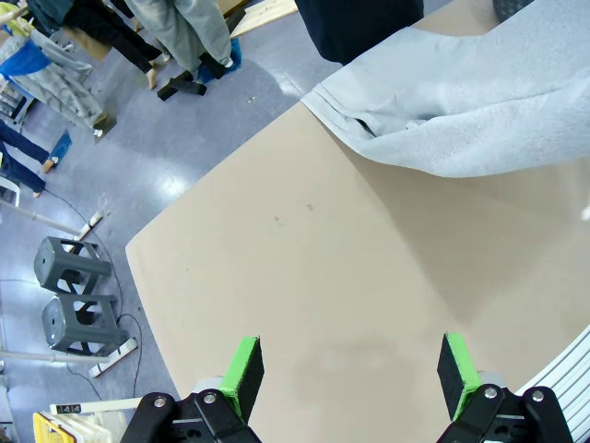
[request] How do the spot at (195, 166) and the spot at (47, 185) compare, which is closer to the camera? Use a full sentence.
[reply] Measured from the camera, the closer of the spot at (195, 166) and the spot at (47, 185) is the spot at (195, 166).
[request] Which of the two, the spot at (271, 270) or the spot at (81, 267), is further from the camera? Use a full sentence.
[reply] Of the spot at (271, 270) and the spot at (81, 267), the more remote from the camera is the spot at (81, 267).
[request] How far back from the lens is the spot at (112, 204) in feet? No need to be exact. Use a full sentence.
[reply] The camera is separated from the spot at (112, 204) by 7 ft.
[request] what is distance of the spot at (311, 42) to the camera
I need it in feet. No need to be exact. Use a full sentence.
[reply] The spot at (311, 42) is at a depth of 6 ft.
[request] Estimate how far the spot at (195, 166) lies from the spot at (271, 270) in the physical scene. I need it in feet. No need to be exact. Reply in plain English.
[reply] Straight-line distance, the spot at (271, 270) to the spot at (195, 166): 5 ft.
